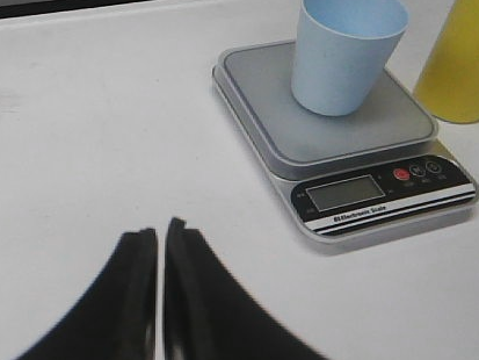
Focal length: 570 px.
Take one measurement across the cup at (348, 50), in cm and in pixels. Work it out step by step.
Actual size ≈ 6.4 cm
Opposite edges: (297, 40), (388, 58)
Size in pixels = √((388 − 297)² + (58 − 40)²) = 93 px
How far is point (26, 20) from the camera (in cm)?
59.0
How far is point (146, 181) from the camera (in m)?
0.441
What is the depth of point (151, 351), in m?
0.104
